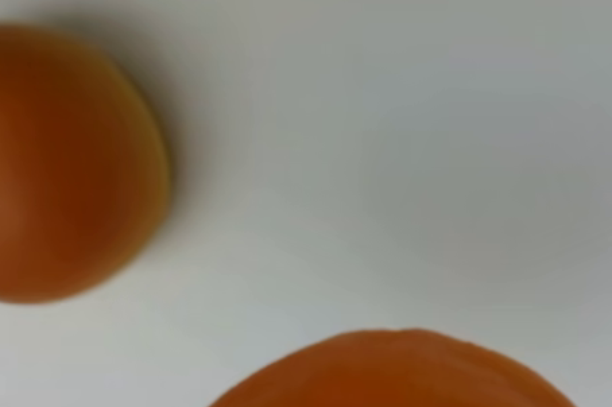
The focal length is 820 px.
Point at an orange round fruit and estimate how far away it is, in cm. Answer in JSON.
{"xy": [49, 159], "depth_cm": 19.3}
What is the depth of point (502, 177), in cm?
23.1
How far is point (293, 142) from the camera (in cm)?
23.7
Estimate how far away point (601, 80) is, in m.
0.221
